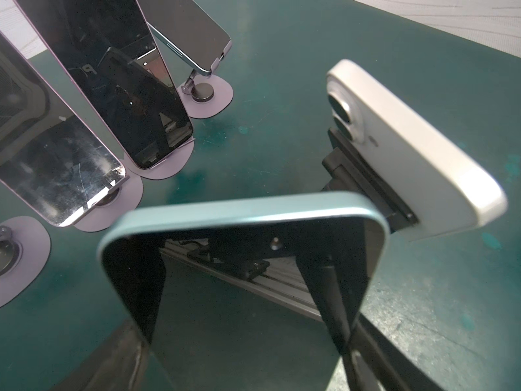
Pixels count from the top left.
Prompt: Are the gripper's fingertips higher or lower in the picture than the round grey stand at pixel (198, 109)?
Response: lower

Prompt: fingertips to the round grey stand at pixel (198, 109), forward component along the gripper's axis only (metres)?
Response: 0.262 meters

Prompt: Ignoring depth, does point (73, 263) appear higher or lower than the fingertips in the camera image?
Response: higher

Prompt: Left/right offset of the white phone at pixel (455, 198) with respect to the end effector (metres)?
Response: right: 0.063 meters

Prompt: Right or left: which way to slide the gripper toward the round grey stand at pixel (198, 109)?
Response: left

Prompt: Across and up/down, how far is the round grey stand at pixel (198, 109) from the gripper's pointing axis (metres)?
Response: left: 0.058 meters, then up: 0.042 meters

